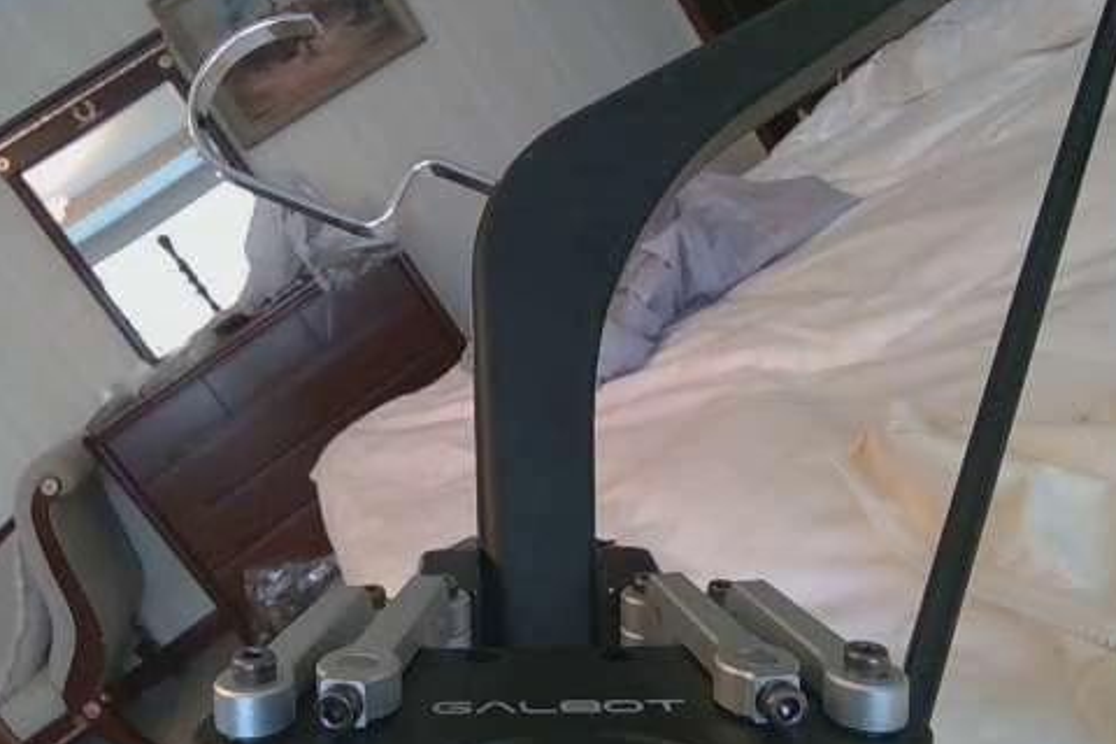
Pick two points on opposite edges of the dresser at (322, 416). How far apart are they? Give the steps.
True span ≈ 113.2 cm
Endpoints: (166, 542), (447, 316)
Span in the image = √((447 − 166)² + (542 − 316)²) = 361 px
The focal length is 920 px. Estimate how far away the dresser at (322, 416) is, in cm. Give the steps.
Depth = focal length × true span ÷ span in the image = 920 × 113.2 ÷ 361 = 288.5 cm
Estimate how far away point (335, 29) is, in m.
3.350
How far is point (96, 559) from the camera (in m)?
2.768
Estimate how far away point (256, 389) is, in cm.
287.8
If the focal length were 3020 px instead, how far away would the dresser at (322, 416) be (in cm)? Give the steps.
Depth = focal length × true span ÷ span in the image = 3020 × 113.2 ÷ 361 = 947.0 cm
